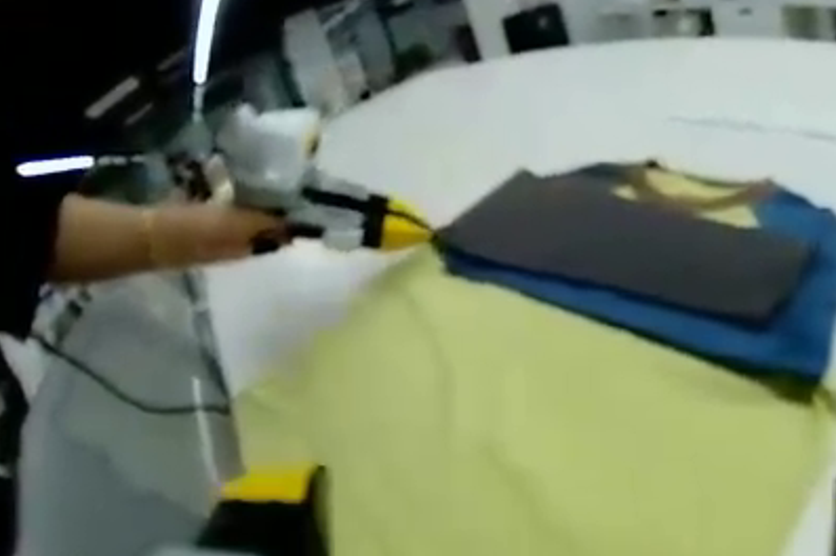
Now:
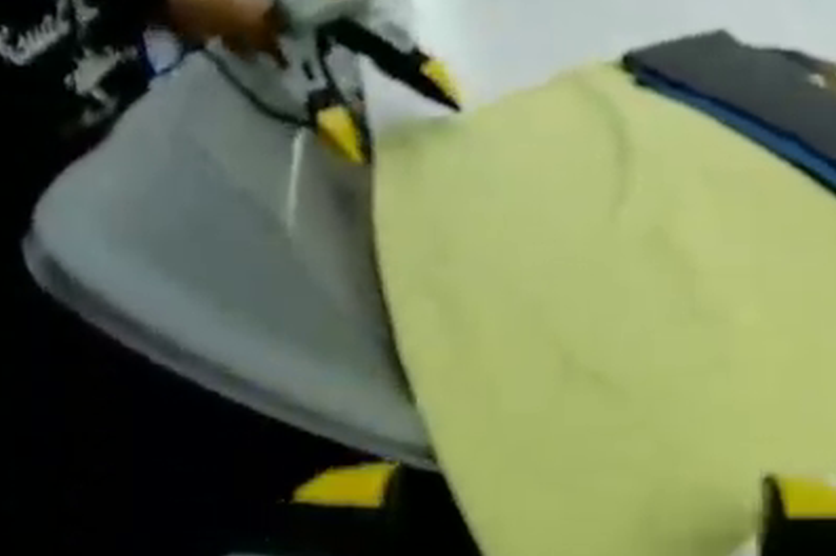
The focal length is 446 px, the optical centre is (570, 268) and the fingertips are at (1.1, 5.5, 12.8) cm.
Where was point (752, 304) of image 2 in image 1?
[596, 509]
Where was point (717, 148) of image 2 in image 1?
[532, 330]
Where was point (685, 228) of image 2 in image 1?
[514, 445]
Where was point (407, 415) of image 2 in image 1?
out of view
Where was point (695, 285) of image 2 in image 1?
[537, 507]
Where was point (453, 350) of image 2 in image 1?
out of view
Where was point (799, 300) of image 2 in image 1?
[642, 486]
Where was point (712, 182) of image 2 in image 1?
[531, 379]
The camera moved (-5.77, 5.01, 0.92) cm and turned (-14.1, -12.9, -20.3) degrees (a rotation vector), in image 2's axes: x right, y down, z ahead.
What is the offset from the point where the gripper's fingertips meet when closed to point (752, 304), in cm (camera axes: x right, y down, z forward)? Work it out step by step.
Same point in image 1: (596, 509)
Lens distortion: too large to triangulate
Estimated depth: about 18.5 cm
Right of the camera: about 8.0 cm
Down from the camera: about 1.6 cm
Offset = (right, down, depth) - fingertips = (8.0, 1.6, 18.5) - (1.1, 5.5, 12.8) = (6.9, -3.9, 5.7) cm
Between the fingers? no
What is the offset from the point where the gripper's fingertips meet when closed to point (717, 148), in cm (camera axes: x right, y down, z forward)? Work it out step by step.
Same point in image 1: (532, 330)
Lens distortion: too large to triangulate
Estimated depth: about 26.6 cm
Right of the camera: about 9.3 cm
Down from the camera: about -7.6 cm
Offset = (right, down, depth) - fingertips = (9.3, -7.6, 26.6) - (1.1, 5.5, 12.8) = (8.2, -13.1, 13.8) cm
Between the fingers? no
